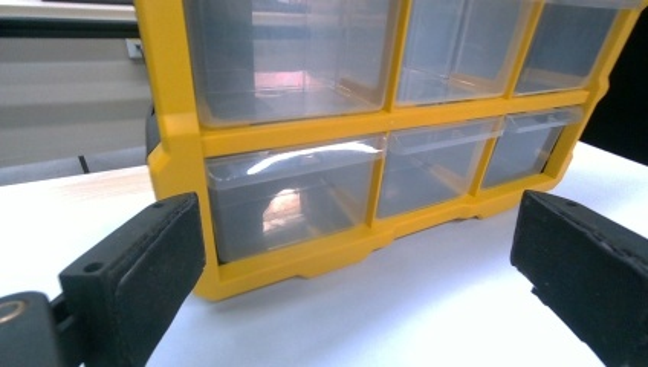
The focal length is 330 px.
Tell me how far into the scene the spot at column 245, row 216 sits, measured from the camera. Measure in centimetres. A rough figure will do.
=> 21
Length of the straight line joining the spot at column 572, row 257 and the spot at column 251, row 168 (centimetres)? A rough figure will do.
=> 15
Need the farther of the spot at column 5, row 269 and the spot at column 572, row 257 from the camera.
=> spot at column 5, row 269
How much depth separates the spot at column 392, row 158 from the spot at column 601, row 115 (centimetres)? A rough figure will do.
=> 79
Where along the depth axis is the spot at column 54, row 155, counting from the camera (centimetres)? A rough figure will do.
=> 122
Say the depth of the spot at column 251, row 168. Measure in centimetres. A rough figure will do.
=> 18
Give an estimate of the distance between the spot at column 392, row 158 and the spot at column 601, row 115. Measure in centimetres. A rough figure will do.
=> 116
